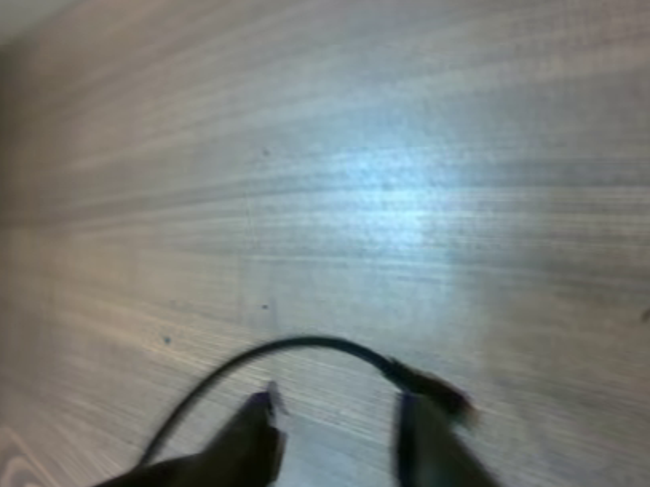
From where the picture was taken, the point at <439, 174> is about 28.7 cm away.
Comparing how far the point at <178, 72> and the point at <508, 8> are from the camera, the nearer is the point at <508, 8>.
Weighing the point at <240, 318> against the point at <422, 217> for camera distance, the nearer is the point at <422, 217>.
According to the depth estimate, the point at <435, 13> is 29.1 cm from the camera.
